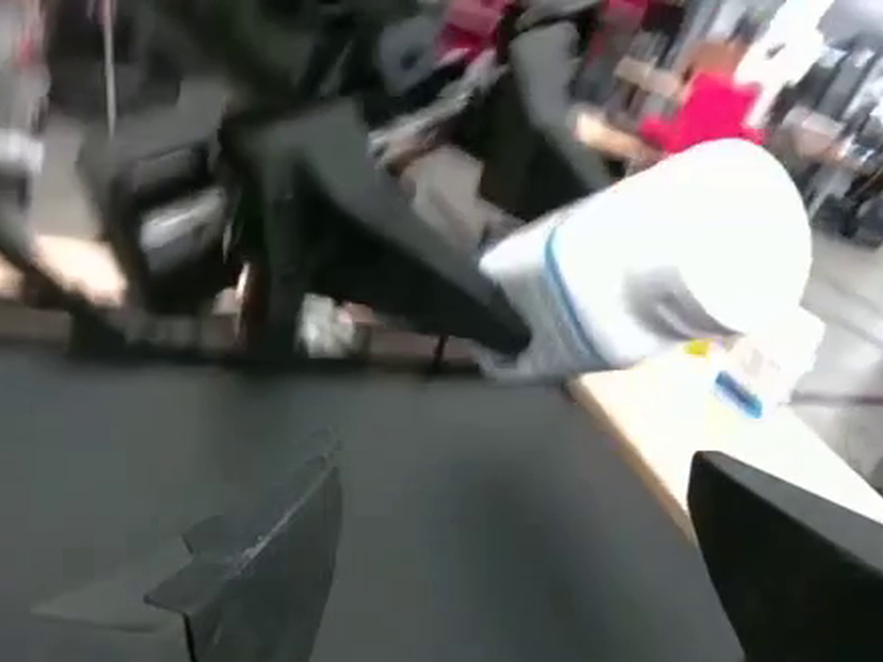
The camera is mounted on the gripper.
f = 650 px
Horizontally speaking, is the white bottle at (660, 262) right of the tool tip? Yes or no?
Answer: Yes
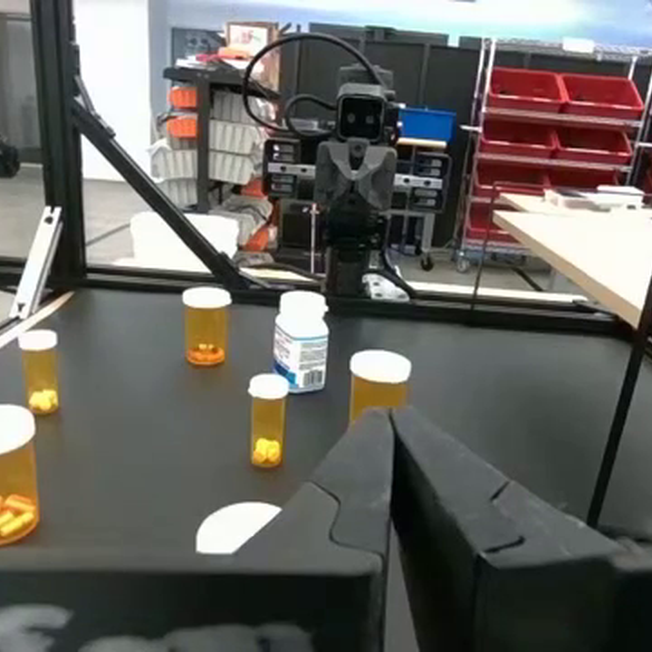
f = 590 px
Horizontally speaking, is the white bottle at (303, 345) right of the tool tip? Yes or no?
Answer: No
